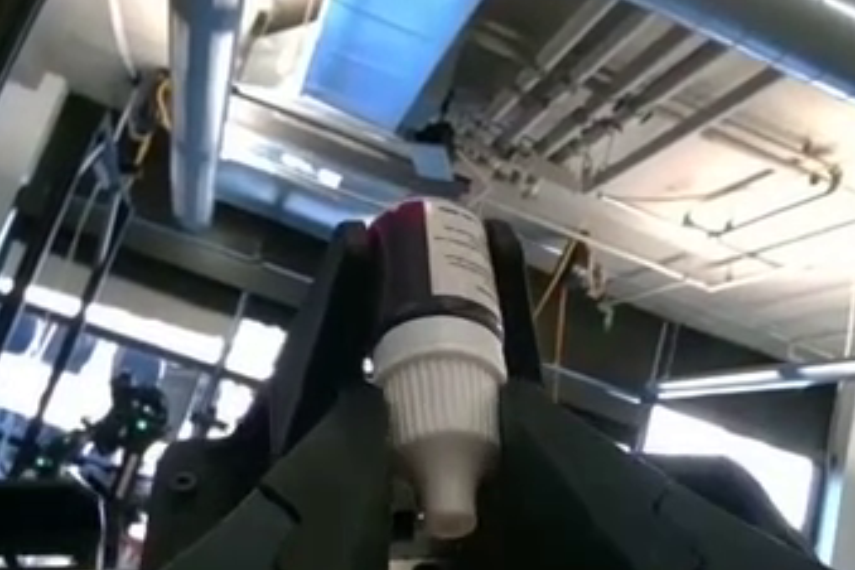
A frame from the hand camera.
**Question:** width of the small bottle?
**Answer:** 0.017 m

